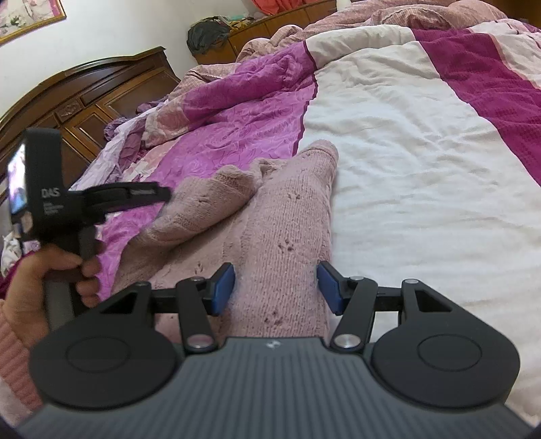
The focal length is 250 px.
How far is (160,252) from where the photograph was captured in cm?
19.4

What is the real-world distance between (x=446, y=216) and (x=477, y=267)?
56 mm

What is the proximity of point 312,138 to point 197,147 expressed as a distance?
29.6 cm

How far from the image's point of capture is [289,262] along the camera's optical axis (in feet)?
0.45

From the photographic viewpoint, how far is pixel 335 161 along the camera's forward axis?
263mm

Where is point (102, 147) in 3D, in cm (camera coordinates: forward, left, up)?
(103.3, 87.9, 31.0)

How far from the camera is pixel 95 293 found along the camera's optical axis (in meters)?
0.17

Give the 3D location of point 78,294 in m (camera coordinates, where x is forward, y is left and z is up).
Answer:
(0.155, 0.166, -0.073)

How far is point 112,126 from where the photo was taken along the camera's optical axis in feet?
3.55

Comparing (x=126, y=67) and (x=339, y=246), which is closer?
(x=339, y=246)

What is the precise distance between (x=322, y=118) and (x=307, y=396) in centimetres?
41.0

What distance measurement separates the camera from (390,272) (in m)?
0.17

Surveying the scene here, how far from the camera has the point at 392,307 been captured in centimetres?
8.4

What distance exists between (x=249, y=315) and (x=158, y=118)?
0.79 meters

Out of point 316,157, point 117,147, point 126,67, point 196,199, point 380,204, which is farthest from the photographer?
point 126,67

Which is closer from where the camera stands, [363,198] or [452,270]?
[452,270]

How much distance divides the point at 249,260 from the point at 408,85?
430 millimetres

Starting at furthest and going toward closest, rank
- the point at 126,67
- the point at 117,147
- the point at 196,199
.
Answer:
the point at 126,67, the point at 117,147, the point at 196,199

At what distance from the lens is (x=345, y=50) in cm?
51.1

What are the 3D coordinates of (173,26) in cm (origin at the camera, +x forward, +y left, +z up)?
(185.7, 100.1, 181.0)

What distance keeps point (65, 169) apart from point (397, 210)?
1.26 meters

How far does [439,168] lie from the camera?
0.711 feet

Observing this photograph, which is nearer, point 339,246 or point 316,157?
point 339,246
